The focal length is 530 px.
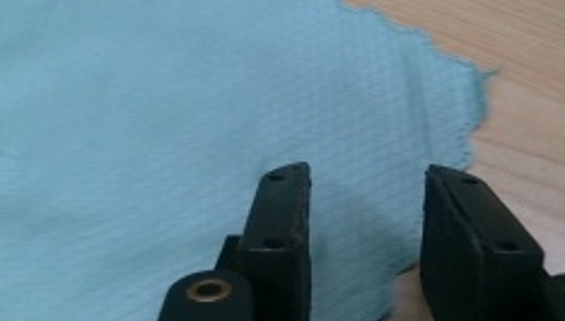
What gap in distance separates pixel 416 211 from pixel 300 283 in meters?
0.051

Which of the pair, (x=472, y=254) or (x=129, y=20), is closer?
(x=472, y=254)

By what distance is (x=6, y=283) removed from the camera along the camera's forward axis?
116mm

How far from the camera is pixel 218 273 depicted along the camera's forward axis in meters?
0.072

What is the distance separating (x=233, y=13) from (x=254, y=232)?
0.285 feet

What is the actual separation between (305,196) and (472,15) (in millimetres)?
84

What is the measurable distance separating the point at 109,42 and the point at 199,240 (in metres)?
0.062

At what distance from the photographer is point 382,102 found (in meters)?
0.130

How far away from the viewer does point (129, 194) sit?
12.4 centimetres

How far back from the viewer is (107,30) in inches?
5.78

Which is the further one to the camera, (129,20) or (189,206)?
(129,20)

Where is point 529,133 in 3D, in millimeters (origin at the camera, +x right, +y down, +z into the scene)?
(60, -6, 123)

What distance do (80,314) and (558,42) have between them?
0.438ft

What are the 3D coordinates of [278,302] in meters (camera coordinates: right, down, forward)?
(0.000, 0.020, 0.072)

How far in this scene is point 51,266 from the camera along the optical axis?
0.117 m

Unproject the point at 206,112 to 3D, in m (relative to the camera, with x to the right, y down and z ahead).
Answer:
(-0.018, -0.012, 0.133)

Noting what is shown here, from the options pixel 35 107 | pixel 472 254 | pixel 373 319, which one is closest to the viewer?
pixel 472 254

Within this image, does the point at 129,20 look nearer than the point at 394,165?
No

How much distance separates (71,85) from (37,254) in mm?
45

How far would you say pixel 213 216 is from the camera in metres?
0.120

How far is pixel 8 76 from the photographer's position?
0.467ft

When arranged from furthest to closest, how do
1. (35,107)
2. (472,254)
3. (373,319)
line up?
(35,107)
(373,319)
(472,254)

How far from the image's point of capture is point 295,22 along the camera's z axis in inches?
5.65
